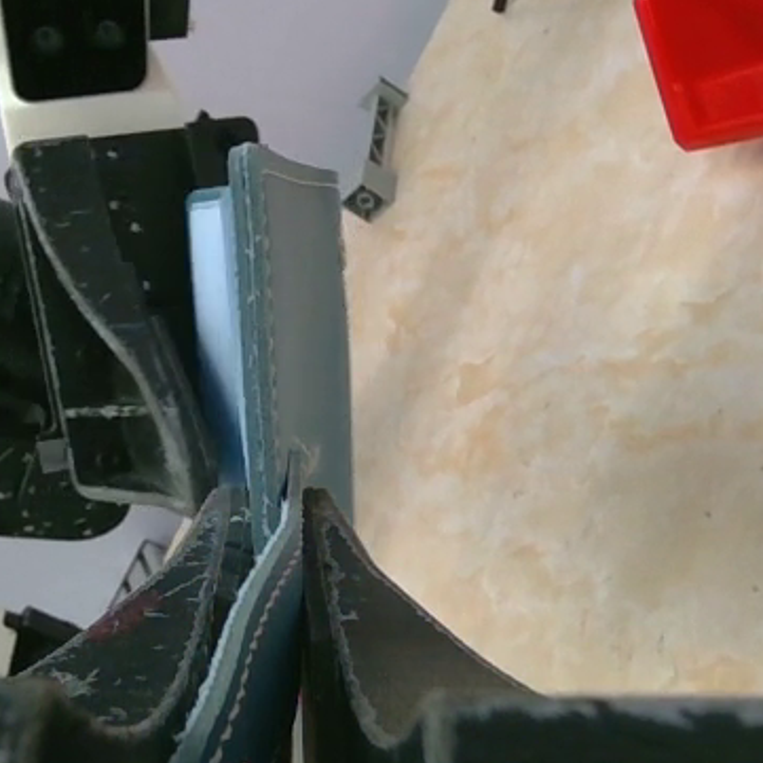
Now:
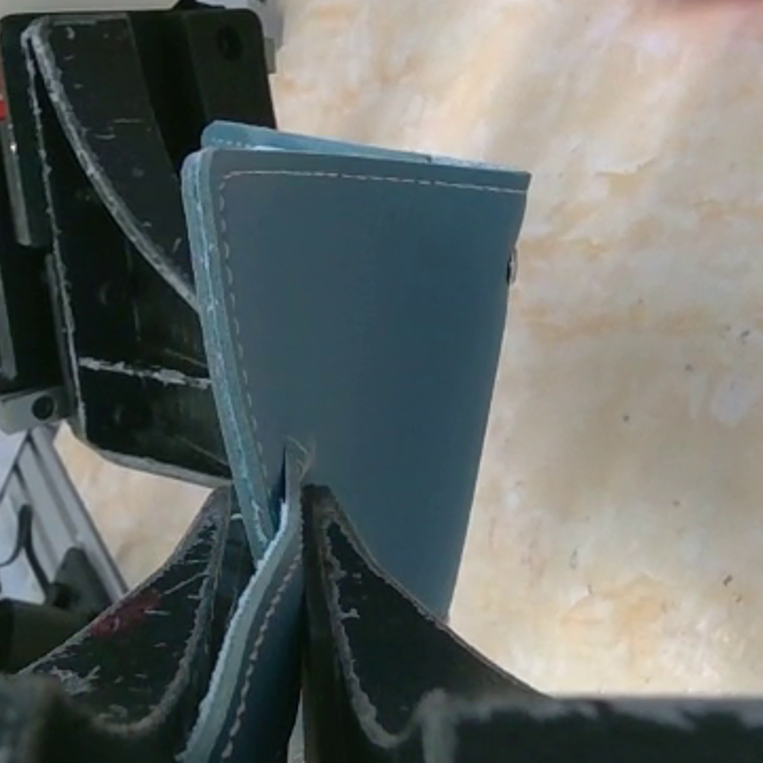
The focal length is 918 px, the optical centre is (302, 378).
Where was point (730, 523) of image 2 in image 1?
out of view
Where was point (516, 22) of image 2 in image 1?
[607, 178]
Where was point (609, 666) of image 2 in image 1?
hidden
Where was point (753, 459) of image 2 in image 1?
out of view
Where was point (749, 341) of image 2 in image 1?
out of view
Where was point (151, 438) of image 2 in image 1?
moved
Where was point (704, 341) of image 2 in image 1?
out of view
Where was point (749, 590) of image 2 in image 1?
out of view
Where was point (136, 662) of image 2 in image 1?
on the gripper
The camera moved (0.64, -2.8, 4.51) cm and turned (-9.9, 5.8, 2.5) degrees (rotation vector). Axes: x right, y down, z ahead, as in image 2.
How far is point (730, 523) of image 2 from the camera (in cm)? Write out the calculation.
In image 1: out of view, so can't triangulate
Depth by eye ≈ 26.0 cm
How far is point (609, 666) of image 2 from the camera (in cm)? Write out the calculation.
In image 1: hidden, so can't triangulate
Depth by eye ≈ 27.7 cm
